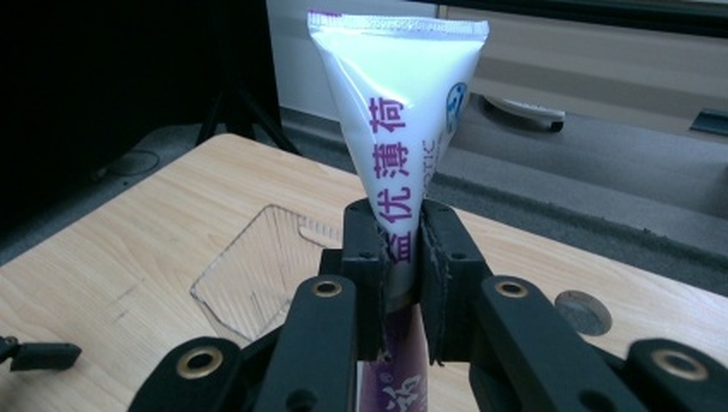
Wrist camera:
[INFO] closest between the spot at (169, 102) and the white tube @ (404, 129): the white tube @ (404, 129)
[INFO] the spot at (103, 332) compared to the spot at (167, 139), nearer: the spot at (103, 332)
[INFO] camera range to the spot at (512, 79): 1.2 m
